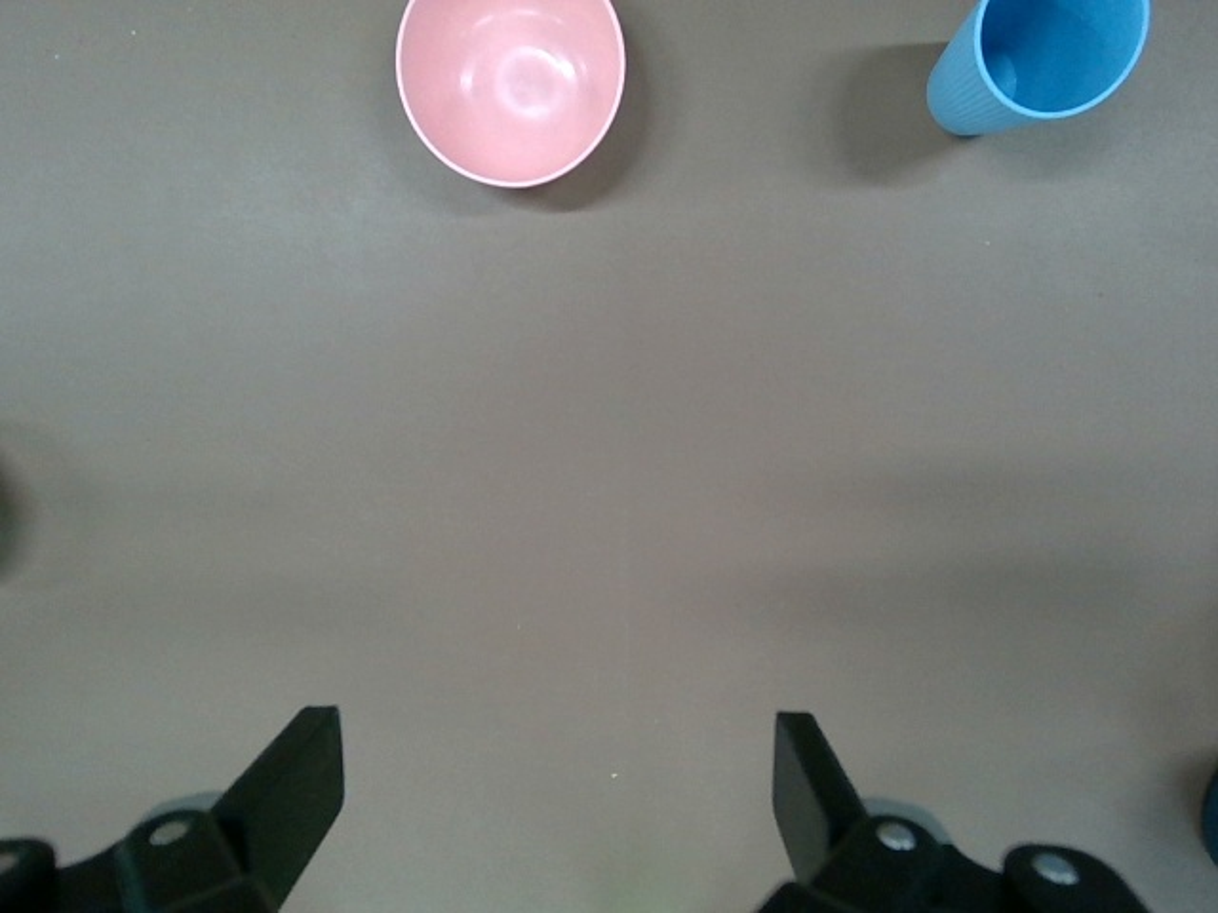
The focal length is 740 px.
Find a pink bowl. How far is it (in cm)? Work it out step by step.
Position in the image: (509, 84)
Edges: (400, 94), (621, 94)
Size in pixels = 621 - 400 = 221 px
Physical size ≈ 13.2 cm
Distance = focal length · physical size / size in pixels = 740 · 13.2 / 221 = 44.2 cm
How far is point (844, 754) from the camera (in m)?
0.568
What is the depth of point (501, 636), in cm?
56.4
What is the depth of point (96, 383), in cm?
53.9
